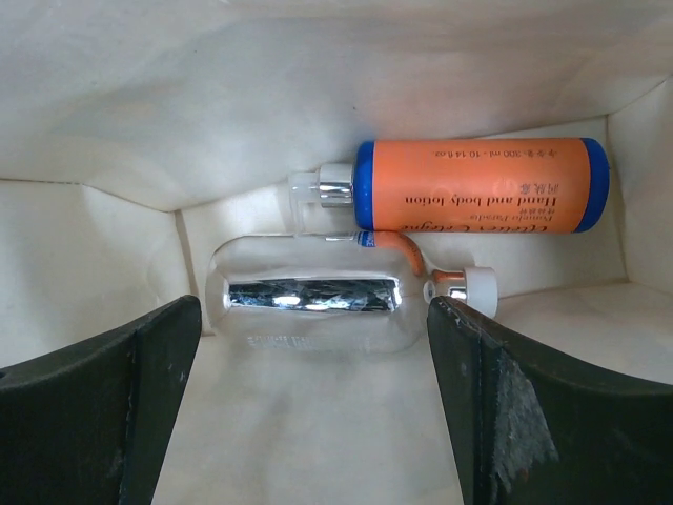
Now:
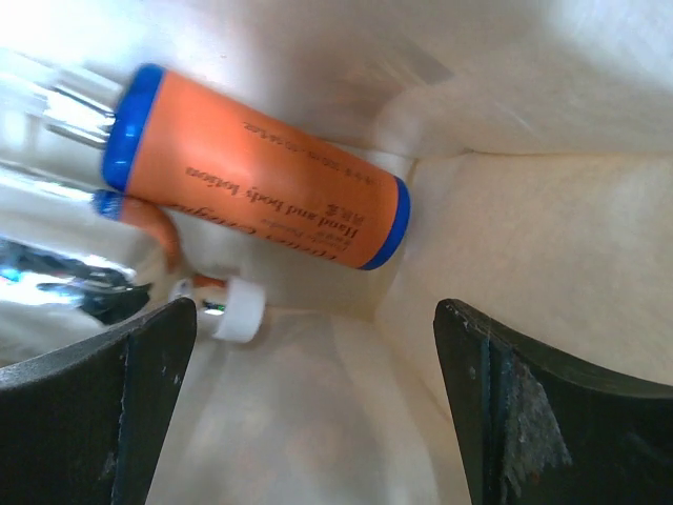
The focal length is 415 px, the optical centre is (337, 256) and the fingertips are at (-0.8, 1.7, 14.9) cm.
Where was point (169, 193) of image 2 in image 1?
[399, 220]
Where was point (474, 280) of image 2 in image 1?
out of view
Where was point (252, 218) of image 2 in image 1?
[463, 217]
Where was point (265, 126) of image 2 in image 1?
[450, 148]
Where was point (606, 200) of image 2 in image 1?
out of view
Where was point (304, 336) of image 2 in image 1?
[550, 309]
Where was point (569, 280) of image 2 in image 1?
out of view
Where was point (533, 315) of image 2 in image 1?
out of view
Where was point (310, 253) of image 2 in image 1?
[522, 231]
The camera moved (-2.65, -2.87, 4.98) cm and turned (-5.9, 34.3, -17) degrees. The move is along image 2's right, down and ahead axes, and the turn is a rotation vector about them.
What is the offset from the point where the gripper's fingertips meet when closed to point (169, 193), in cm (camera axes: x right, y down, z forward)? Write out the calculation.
In image 1: (399, 220)
Lens distortion: small
With the camera's turn undone = (399, 220) rotated by (5.9, -34.3, 17) degrees = (156, 152)
Parallax in y = 152 - 193 = -41 px
Pixels from centre = 152 - 256 = -104 px
Depth = (focal length * move down - pixels from centre * move ahead) / parallax = (415 * (-2.87) - (-104) * 4.98) / (-41) = (-1191.05 - (-517.92)) / (-41) = -673.13 / (-41) = 16.4 cm
Right of the camera = (x - centre x) * depth / focal length = (169 - 337) * 16.4 / 415 = -6.6 cm
Down from the camera = (y - centre y) * depth / focal length = (193 - 256) * 16.4 / 415 = -2.5 cm
From the fingertips = (right, down, depth) - fingertips = (-6.6, -2.5, 16.4) - (-0.8, 1.7, 14.9) = (-5.8, -4.2, 1.5) cm
Between the fingers? no
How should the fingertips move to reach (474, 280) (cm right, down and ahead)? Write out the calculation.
In image 1: out of view, so can't triangulate
Depth: about 19.5 cm
Right of the camera = (x - centre x) * depth / focal length = (474 - 337) * 19.5 / 415 = 6.4 cm
Down from the camera = (y - centre y) * depth / focal length = (280 - 256) * 19.5 / 415 = 1.1 cm
From the fingertips = (right, down, depth) - fingertips = (6.4, 1.1, 19.5) - (-0.8, 1.7, 14.9) = (7.2, -0.6, 4.6) cm
Between the fingers? no
